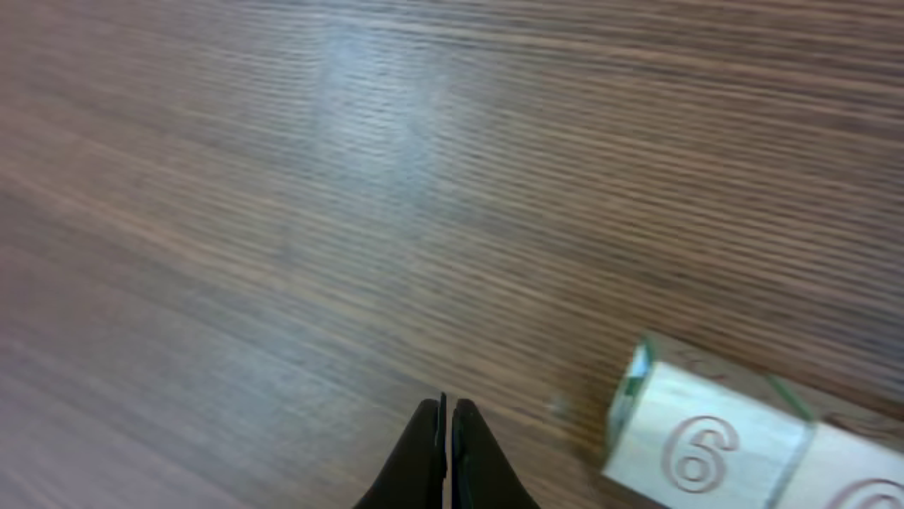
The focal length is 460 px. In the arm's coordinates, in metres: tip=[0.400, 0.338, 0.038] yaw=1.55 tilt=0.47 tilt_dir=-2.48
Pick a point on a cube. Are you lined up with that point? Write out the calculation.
Cube: pixel (708, 426)
Going straight down, the gripper lands at: (495, 357)
Error right in the picture ≈ 0.052 m
Error up in the picture ≈ -0.001 m
Picture right, in the arm's axes = (cos(yaw), sin(yaw)) = (cos(1.55), sin(1.55)) = (0.021, 1.000)
Picture up, in the arm's axes = (-sin(yaw), cos(yaw)) = (-1.000, 0.021)
Move = error right × picture right + error up × picture up = 0.052 × (0.021, 1.000) + (-0.001) × (-1.000, 0.021) = (0.002, 0.052) m
New position = tip + move = (0.400, 0.338) + (0.002, 0.052) = (0.402, 0.390) m
Distance to move = √(0.002² + 0.052²) = 0.052 m
Lined up (within 0.02 m)? 0.052 ≥ 0.02, so no
